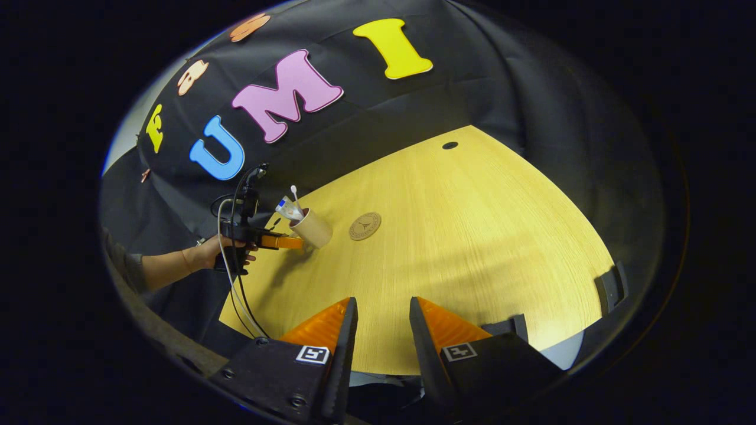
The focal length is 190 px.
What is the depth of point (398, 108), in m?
0.545
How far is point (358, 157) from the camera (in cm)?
71.2
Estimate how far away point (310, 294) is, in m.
0.354
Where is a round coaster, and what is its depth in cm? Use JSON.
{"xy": [363, 228], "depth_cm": 43.7}
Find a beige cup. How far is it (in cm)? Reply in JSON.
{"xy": [310, 228], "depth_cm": 44.4}
